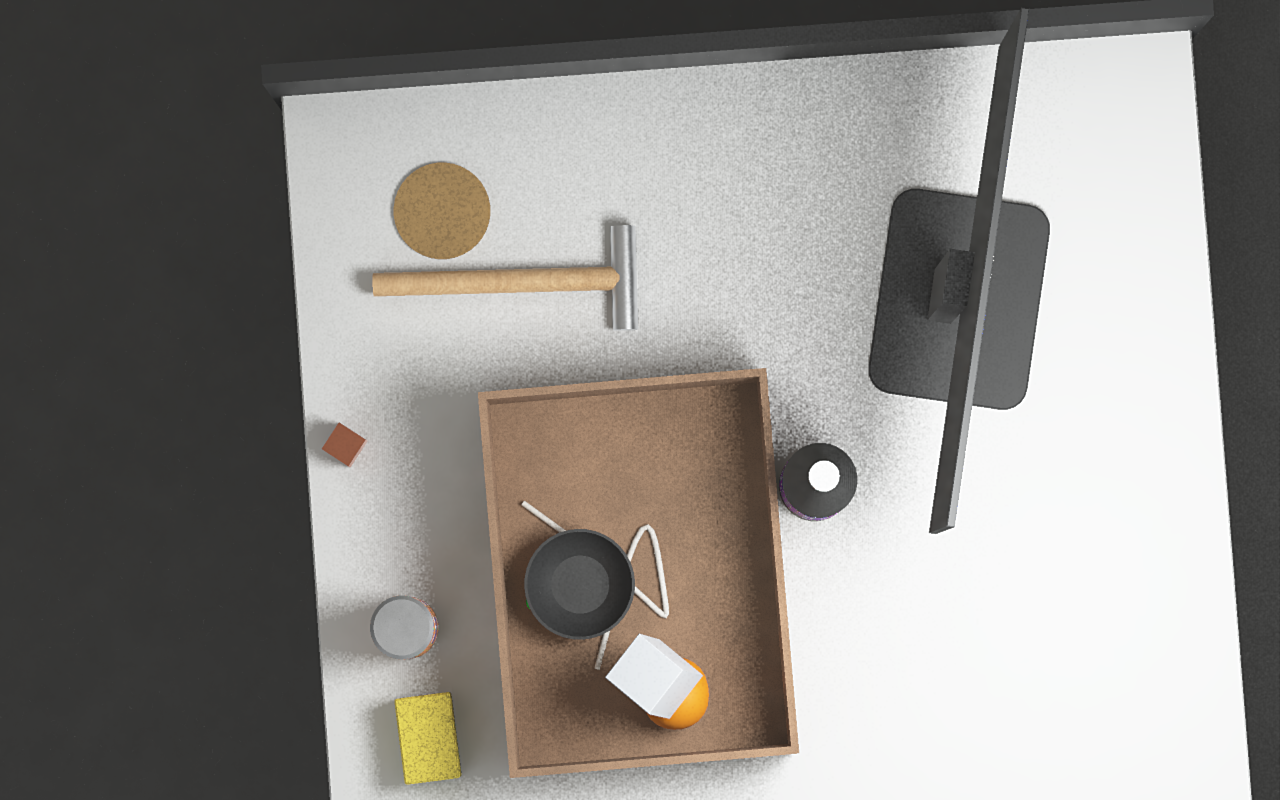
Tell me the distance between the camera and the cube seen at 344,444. Roughly 16.7ft.
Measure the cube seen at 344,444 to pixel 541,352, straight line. Roughly 0.8ft.
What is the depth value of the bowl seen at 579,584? Roughly 16.7ft.
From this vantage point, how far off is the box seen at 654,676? Roughly 16.2ft.
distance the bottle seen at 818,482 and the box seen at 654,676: Roughly 1.0ft.
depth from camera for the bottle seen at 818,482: Roughly 15.8ft.
